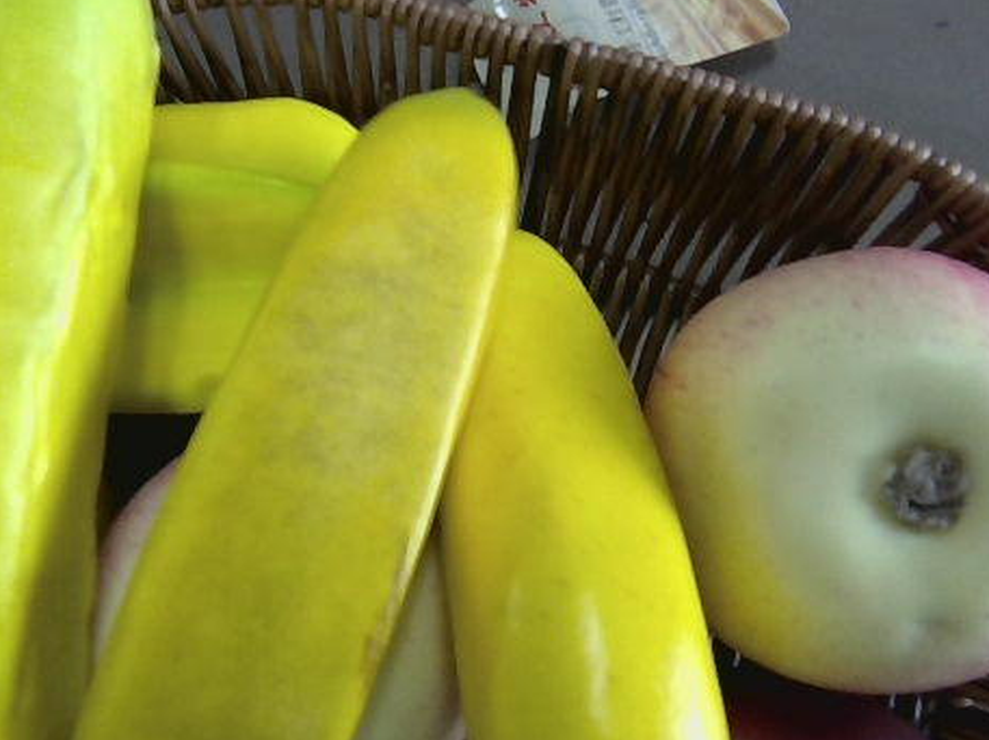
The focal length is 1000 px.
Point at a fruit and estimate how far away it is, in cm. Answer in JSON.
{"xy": [886, 440], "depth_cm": 15.8}
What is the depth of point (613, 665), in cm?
13.6
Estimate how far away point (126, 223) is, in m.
0.161
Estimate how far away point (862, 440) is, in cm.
15.9
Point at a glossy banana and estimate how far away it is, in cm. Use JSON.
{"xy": [288, 533], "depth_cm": 13.6}
